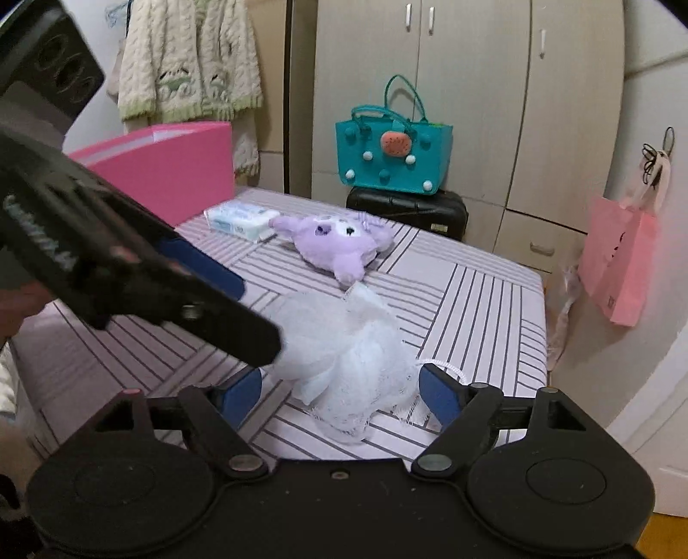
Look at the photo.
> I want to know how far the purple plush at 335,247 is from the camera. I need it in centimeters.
It's about 24.6 cm away.
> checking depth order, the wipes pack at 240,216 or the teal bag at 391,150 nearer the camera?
Closer: the wipes pack
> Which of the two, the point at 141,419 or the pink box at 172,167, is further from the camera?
The more distant is the pink box at 172,167.
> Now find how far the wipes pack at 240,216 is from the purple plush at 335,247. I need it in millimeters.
They're about 125 mm apart.
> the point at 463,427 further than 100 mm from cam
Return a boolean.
False
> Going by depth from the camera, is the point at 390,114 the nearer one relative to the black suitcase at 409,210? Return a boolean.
True
